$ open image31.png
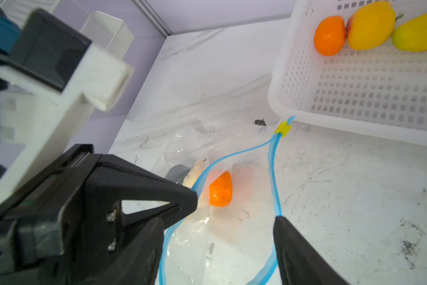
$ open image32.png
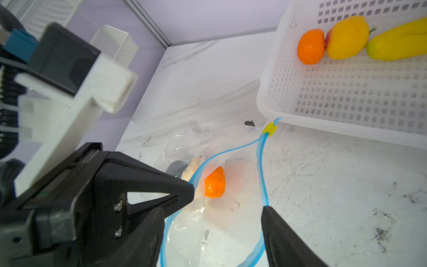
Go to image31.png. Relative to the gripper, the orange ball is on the right.
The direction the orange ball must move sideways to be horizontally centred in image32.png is left.
